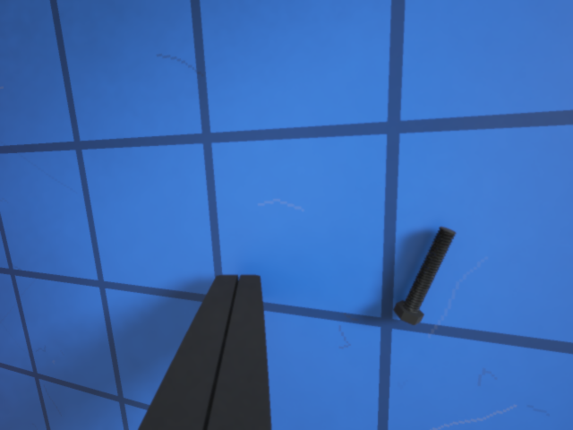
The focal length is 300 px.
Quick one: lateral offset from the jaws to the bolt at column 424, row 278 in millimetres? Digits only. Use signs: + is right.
+48

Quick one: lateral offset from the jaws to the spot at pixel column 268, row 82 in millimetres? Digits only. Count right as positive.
+9

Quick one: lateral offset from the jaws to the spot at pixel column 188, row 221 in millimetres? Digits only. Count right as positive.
-18

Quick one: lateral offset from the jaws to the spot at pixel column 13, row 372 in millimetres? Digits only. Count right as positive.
-121

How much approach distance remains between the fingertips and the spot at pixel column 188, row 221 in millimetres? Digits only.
15

